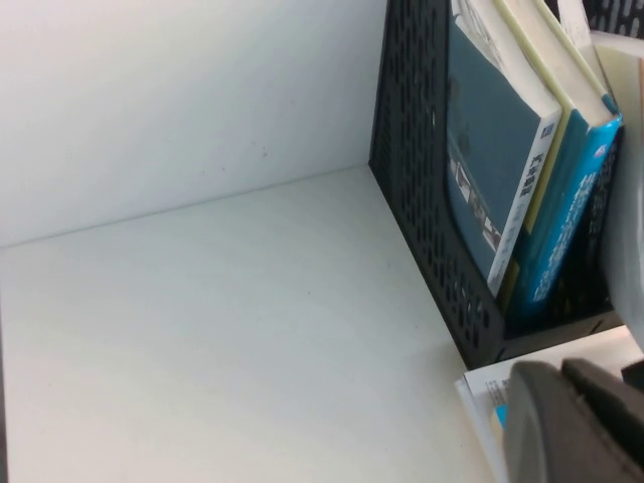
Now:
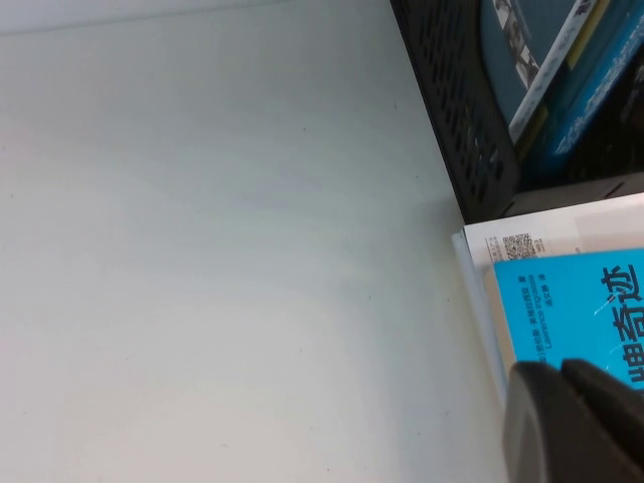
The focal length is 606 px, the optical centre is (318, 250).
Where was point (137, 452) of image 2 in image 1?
out of view
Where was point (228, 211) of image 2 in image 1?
[246, 378]
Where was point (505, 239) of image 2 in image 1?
[504, 382]
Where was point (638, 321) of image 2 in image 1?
hidden
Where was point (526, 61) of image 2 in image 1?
[490, 230]
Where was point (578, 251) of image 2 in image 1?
hidden
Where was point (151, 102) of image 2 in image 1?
[171, 284]
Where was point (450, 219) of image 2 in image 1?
[451, 364]
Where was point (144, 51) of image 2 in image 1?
[162, 241]
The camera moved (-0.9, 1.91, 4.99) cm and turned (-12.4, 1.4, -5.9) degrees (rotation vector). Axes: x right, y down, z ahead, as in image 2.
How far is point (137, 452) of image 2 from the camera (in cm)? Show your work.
In image 1: out of view, so can't triangulate
Depth ≈ 41.5 cm
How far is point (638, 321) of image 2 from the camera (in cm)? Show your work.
In image 1: hidden, so can't triangulate
Depth ≈ 40.2 cm
